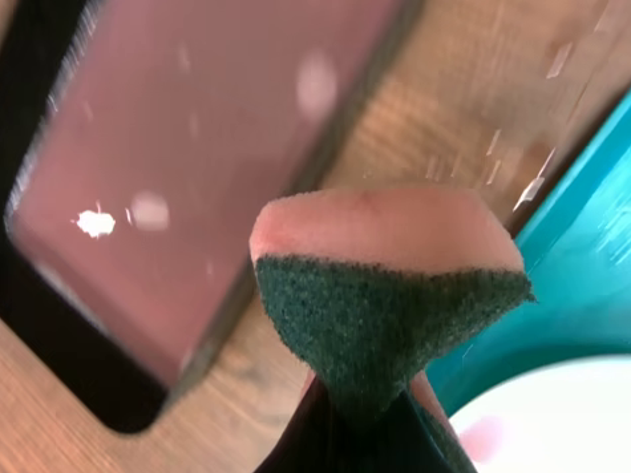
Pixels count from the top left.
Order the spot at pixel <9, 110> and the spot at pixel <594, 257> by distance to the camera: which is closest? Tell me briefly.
The spot at pixel <594, 257> is nearer.
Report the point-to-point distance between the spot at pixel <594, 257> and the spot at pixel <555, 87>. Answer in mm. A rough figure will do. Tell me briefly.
~73 mm
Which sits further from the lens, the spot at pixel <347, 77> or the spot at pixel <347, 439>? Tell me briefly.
The farther one is the spot at pixel <347, 77>.
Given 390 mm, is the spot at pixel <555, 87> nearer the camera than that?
Yes.
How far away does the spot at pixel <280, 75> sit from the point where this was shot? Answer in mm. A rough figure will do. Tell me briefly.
It's about 218 mm away.
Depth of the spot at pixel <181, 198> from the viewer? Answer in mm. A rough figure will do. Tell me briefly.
I'd estimate 246 mm.
